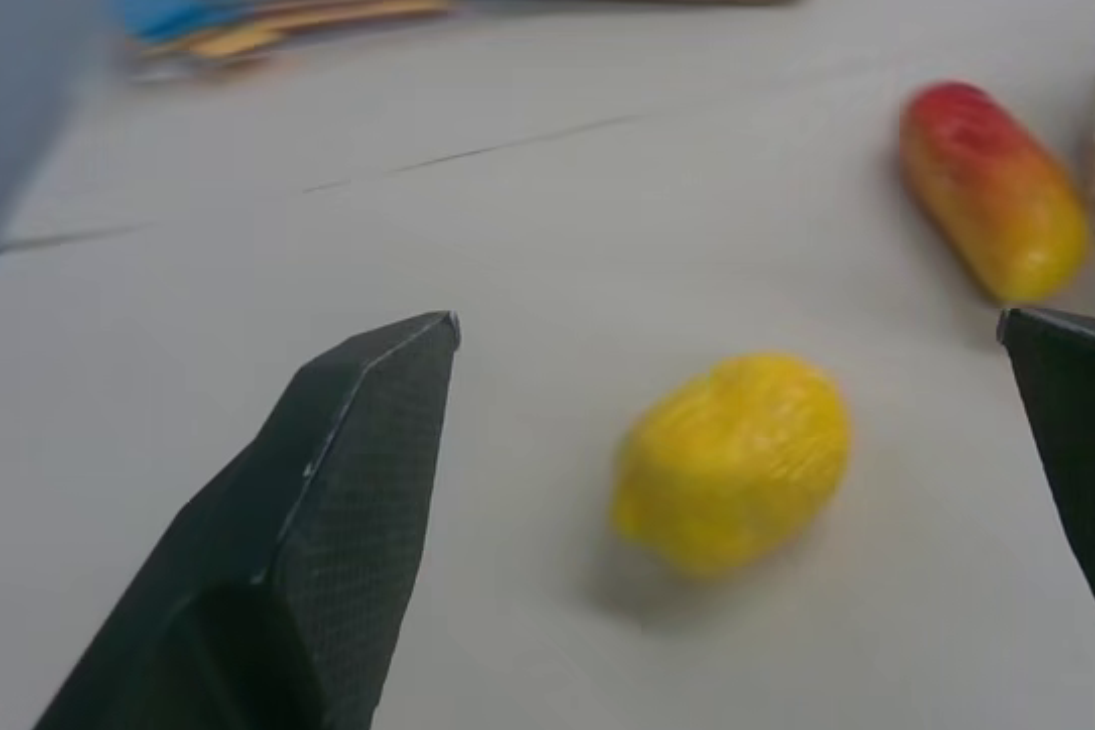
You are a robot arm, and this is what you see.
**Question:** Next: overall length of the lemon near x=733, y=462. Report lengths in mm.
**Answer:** 70 mm.

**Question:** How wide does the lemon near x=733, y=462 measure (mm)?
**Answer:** 48 mm.

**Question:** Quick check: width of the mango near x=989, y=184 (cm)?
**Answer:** 4.7 cm.

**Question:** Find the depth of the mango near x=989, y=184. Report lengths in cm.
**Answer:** 28.4 cm.

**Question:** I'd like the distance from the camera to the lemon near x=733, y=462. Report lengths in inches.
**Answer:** 8.0 in.

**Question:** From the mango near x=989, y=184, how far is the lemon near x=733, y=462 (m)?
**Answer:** 0.153 m.

